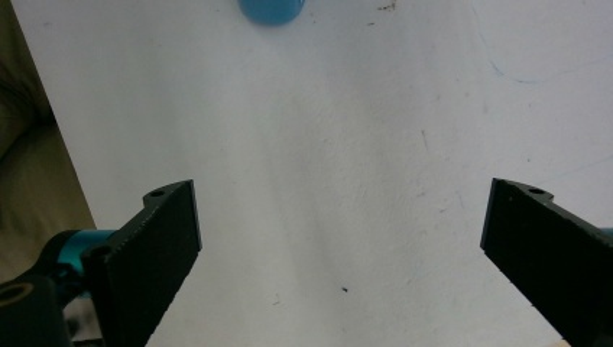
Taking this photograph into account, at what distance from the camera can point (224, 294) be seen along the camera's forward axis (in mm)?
221

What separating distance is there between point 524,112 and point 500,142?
28mm

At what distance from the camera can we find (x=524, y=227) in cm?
8.2

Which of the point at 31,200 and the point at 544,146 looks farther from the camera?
the point at 31,200

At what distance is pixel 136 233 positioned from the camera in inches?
2.66

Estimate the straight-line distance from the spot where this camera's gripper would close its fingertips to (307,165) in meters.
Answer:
0.110

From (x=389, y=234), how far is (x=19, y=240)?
13.83 inches

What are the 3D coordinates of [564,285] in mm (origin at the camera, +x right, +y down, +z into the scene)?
(58, 25, 70)

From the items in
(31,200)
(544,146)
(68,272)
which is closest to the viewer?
(68,272)

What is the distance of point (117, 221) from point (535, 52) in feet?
1.056

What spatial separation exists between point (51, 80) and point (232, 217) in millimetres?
152

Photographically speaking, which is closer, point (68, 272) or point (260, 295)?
point (68, 272)

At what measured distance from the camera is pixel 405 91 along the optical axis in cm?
22.4

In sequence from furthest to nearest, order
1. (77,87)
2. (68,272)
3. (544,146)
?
(544,146), (77,87), (68,272)

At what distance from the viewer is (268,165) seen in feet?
0.721

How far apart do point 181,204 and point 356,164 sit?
152 mm

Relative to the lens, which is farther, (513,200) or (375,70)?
(375,70)

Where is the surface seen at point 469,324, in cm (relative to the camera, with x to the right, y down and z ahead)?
(12.2, 11.3, 23.3)

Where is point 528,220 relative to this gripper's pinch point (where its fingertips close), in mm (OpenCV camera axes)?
(48, 6, -32)

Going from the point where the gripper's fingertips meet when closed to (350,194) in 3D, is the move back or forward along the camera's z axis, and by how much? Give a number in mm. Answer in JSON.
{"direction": "forward", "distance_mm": 112}

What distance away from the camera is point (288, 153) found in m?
0.220

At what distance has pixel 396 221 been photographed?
0.744ft

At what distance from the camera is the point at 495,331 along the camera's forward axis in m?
0.234

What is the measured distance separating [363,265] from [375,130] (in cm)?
9.7

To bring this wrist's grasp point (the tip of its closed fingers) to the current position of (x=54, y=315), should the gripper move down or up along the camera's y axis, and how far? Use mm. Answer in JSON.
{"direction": "down", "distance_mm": 16}

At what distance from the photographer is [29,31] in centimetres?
20.7

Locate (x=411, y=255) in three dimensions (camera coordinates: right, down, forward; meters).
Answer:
(0.077, 0.060, 0.228)
